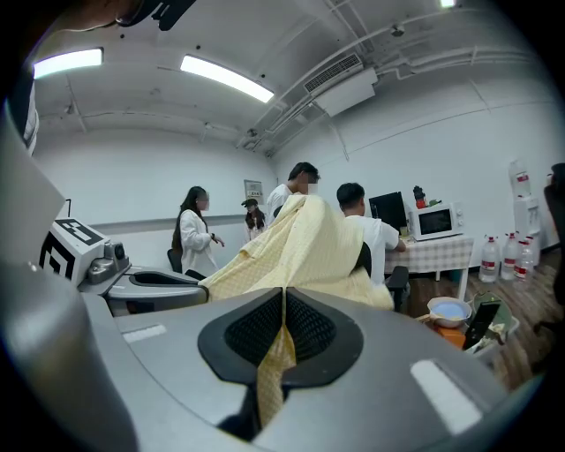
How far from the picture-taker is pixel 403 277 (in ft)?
1.61

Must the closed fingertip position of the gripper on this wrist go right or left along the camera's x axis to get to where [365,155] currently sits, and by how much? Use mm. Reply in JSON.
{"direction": "right", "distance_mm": 1327}

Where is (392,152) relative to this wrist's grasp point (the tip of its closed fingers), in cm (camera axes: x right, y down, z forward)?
(164.1, -112.9, 144.2)

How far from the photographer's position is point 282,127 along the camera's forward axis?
243.7 centimetres

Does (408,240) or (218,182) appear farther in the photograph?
(218,182)

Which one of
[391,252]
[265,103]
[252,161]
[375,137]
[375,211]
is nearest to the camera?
[391,252]

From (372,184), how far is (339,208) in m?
0.70

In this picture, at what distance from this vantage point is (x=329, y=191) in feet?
7.85

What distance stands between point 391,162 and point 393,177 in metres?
0.22

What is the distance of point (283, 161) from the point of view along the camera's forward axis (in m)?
3.10

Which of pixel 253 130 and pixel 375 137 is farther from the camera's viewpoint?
pixel 253 130

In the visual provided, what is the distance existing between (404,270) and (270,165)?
3.42 metres

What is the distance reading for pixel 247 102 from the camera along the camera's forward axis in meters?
1.87

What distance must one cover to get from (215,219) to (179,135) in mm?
1812

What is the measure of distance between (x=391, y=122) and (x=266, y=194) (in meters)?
2.83

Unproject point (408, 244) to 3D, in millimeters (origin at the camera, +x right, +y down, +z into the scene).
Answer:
(991, 167, 834)

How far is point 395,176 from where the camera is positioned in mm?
1579

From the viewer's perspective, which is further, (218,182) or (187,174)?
(218,182)

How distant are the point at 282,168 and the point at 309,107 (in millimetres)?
1491

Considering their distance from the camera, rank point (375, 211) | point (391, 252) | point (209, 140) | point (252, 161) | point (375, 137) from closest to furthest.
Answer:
point (391, 252)
point (375, 211)
point (375, 137)
point (209, 140)
point (252, 161)

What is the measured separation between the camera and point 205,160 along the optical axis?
2230 millimetres

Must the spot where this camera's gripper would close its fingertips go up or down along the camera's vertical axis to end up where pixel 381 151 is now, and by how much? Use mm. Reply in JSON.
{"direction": "up", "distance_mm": 1174}

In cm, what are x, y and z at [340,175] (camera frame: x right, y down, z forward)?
(100.0, -86.0, 220.7)

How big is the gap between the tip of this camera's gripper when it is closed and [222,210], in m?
2.60

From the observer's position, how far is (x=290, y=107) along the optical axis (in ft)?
6.57

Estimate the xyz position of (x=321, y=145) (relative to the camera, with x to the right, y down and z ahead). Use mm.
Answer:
(738, -1541, 2361)

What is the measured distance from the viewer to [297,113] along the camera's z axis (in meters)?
2.11
